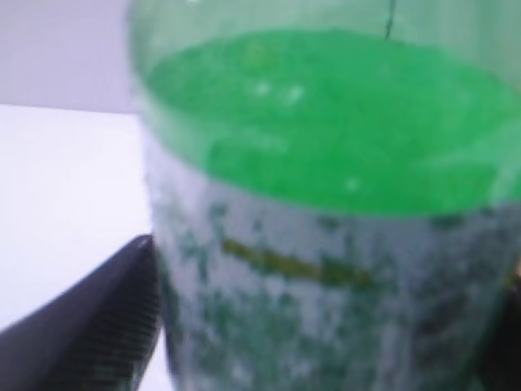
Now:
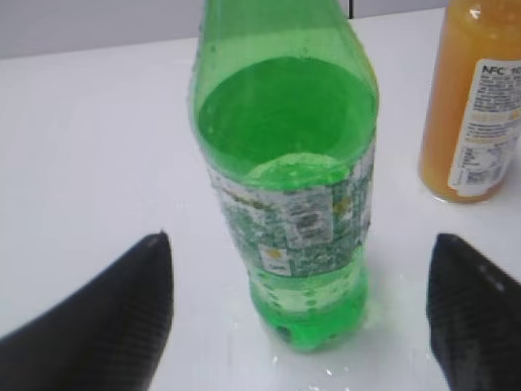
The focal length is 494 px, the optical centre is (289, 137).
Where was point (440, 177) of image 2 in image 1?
hidden
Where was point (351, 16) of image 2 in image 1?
hidden
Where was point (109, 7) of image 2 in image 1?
[88, 68]
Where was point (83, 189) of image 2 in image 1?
out of view
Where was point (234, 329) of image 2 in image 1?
out of view
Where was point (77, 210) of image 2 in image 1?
out of view
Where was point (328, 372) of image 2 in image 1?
out of view
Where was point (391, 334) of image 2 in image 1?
out of view
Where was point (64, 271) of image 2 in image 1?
out of view
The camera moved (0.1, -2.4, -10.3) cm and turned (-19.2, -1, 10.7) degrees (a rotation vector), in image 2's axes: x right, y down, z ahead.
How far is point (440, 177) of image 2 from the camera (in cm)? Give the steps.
Match in image 1: hidden, so can't triangulate
Depth by eye ≈ 29.1 cm
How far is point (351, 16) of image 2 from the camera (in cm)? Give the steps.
Match in image 1: hidden, so can't triangulate
Depth by eye ≈ 44.4 cm
